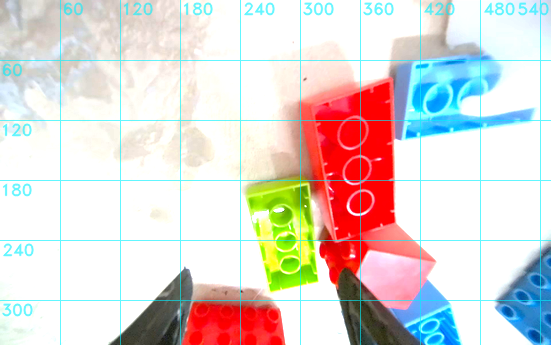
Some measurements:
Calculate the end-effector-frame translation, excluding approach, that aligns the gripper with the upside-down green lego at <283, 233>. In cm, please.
right 1.1 cm, then up 1.2 cm
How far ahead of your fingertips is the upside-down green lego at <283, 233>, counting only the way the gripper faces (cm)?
1.6 cm
